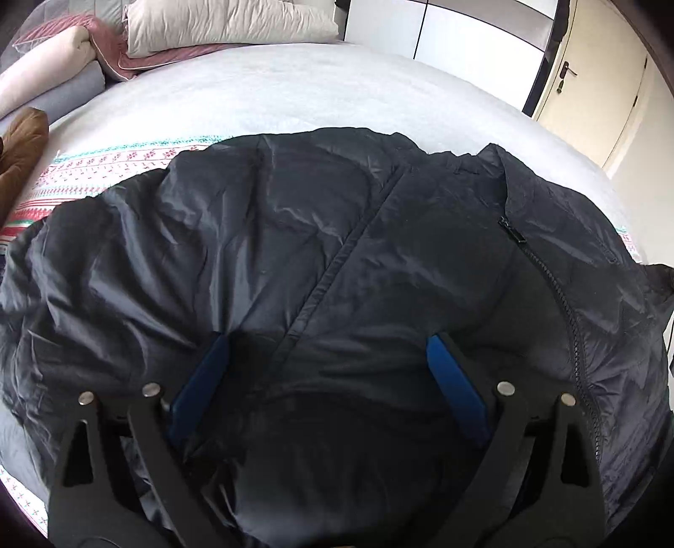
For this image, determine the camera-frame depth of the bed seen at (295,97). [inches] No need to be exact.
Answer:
around 14 inches
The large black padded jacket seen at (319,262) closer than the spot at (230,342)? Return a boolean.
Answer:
false
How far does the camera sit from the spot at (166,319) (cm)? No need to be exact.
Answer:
around 11 centimetres
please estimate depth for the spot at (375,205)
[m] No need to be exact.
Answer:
around 0.17 metres
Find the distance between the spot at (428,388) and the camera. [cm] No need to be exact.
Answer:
around 11 centimetres
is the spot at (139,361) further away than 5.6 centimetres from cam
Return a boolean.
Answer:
true
